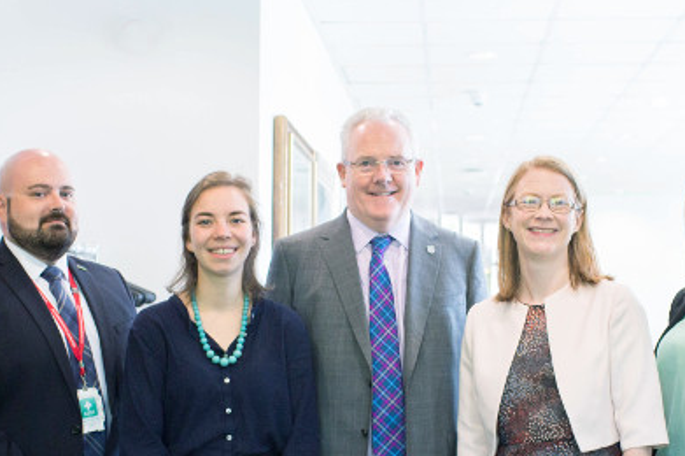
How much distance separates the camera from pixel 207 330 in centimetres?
196

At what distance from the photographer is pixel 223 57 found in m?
4.14

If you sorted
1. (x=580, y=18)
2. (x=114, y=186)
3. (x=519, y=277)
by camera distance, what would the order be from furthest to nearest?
(x=580, y=18), (x=114, y=186), (x=519, y=277)

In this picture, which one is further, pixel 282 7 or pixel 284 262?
pixel 282 7

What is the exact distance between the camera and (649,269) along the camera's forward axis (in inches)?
603

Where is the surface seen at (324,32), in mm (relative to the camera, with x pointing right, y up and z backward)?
(-108, 1217, -5959)

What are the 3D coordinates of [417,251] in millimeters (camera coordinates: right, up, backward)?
(179, -58, -2190)

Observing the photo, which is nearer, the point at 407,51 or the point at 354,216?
the point at 354,216

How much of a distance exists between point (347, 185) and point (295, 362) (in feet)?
1.61

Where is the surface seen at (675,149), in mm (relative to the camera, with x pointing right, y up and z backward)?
(3801, 879, -10612)

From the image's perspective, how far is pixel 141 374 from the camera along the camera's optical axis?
187 cm

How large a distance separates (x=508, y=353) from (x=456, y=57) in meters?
4.83

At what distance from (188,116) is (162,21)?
43cm

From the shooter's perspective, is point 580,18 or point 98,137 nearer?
point 98,137

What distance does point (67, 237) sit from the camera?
216cm

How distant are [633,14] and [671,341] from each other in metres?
4.03

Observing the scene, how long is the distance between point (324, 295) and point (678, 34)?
4.68 metres

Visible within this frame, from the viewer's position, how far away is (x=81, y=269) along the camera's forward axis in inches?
90.1

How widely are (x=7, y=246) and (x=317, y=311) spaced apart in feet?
2.41

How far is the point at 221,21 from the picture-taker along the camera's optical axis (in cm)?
415

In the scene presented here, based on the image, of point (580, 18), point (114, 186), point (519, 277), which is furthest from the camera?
point (580, 18)

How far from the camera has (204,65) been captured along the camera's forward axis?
4144 mm

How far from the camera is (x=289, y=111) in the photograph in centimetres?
482
